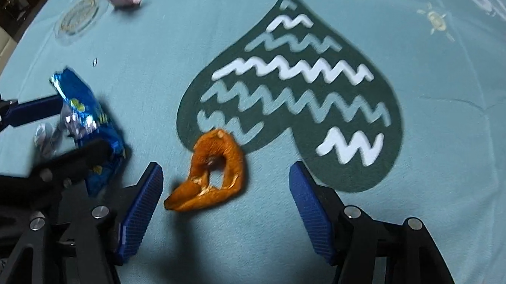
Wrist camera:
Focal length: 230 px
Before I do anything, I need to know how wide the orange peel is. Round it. about 3 cm
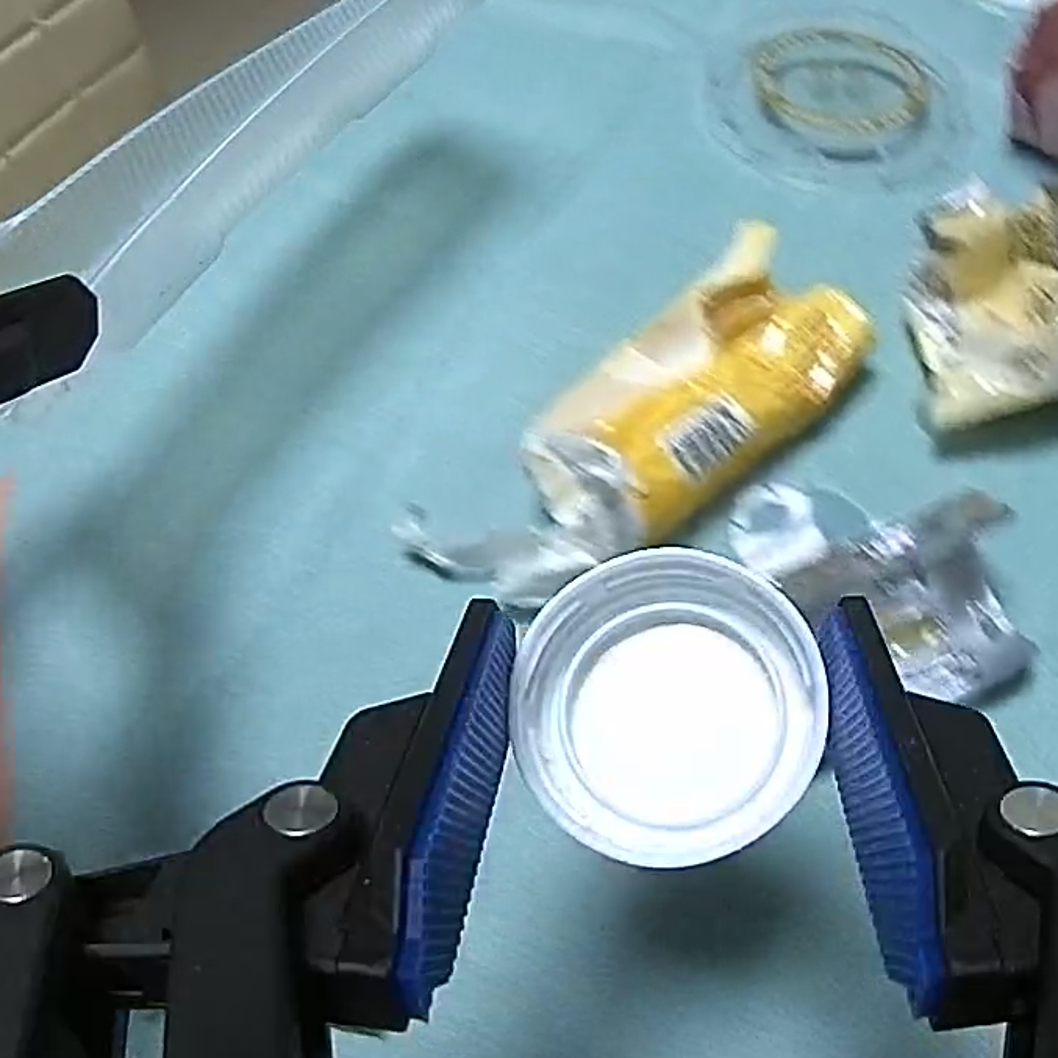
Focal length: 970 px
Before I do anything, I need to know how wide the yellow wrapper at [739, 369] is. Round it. about 4 cm
